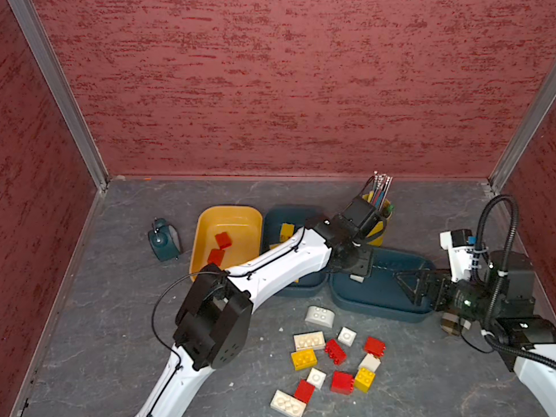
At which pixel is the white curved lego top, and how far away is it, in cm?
(315, 314), 94.4 cm
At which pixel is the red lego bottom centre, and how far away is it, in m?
(303, 392), 0.840 m
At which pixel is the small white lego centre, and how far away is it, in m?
(316, 377), 0.863 m
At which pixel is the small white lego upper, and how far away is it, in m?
(346, 335), 0.927 m
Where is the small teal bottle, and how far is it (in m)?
(164, 239), 0.998 m
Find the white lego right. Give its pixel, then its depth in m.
(370, 361), 0.883 m
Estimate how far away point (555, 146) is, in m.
1.043
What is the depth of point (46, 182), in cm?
99.4
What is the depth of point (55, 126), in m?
1.051
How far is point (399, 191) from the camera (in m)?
1.229
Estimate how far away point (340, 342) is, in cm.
91.6
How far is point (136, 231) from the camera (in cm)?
111.8
